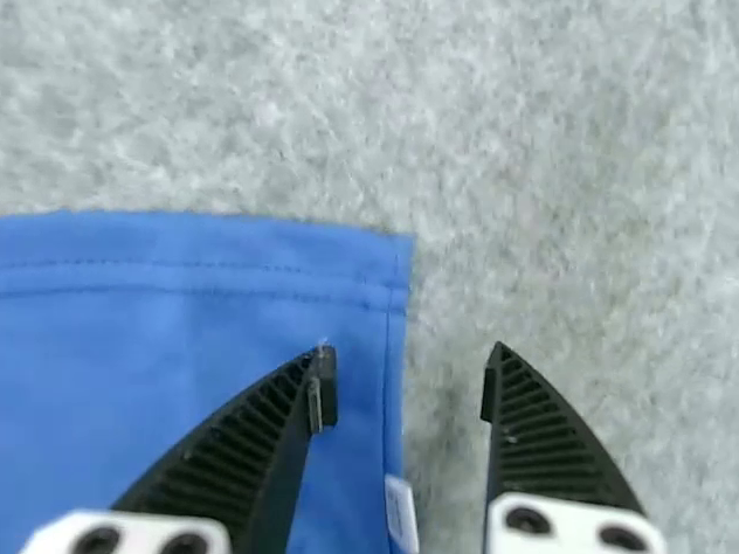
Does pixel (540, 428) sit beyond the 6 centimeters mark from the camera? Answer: yes
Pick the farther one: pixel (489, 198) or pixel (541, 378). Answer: pixel (489, 198)
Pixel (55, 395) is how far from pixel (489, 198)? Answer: 11.3 centimeters
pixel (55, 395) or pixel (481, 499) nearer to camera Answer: pixel (55, 395)
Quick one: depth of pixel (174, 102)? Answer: 11.7 centimeters
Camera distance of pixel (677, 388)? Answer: 16.8 centimeters
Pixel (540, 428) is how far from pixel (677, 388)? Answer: 9.6 centimeters
